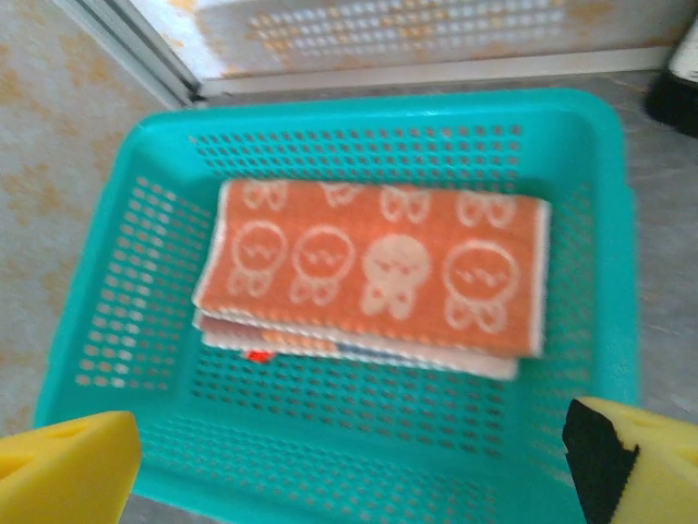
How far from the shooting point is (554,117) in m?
0.245

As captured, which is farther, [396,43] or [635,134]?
[396,43]

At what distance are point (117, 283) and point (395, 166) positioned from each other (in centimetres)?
23.2

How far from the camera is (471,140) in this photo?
0.279 metres

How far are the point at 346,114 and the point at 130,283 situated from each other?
0.702ft

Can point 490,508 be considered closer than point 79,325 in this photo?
Yes

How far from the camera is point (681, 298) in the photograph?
0.288 metres

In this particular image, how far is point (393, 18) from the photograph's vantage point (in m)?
0.381

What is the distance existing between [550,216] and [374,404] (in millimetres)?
184

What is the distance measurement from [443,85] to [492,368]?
0.263 m

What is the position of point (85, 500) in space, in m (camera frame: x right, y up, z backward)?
(-0.046, -0.042, -0.075)

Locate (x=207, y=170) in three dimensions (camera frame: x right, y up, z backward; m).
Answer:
(-0.119, 0.081, -0.375)

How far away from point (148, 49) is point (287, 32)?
15.3cm

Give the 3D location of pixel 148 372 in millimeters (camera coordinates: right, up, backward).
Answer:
(-162, -91, -354)

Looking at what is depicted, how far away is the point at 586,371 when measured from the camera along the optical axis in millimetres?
214

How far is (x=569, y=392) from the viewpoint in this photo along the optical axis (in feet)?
0.750

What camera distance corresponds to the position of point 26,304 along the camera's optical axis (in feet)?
1.247

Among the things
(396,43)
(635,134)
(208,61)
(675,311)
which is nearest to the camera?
(675,311)

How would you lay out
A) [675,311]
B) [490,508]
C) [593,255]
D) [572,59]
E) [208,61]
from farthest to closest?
[208,61], [572,59], [675,311], [490,508], [593,255]

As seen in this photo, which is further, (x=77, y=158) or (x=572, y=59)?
(x=77, y=158)

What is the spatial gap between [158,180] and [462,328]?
0.894ft

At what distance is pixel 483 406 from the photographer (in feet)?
0.989

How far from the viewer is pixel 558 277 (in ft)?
0.874
